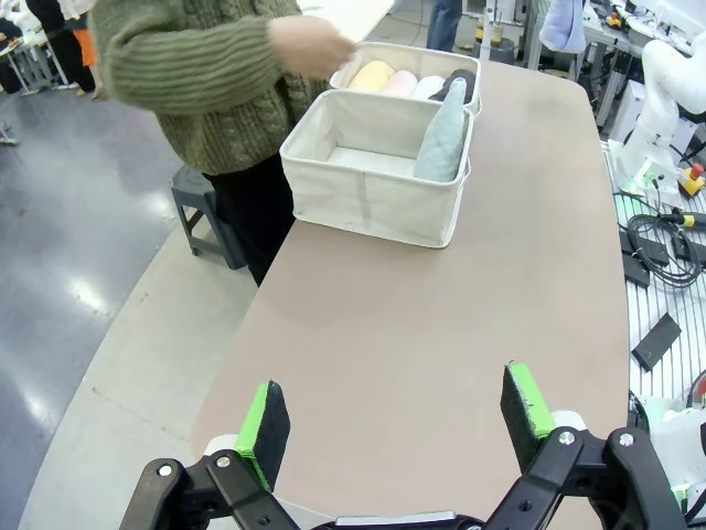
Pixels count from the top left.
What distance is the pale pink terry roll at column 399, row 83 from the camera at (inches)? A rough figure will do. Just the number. 32
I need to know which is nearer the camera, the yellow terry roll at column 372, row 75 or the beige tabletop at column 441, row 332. beige tabletop
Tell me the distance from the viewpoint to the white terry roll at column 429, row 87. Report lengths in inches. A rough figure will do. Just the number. 31
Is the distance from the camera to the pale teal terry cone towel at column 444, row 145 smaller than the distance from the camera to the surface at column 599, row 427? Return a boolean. false
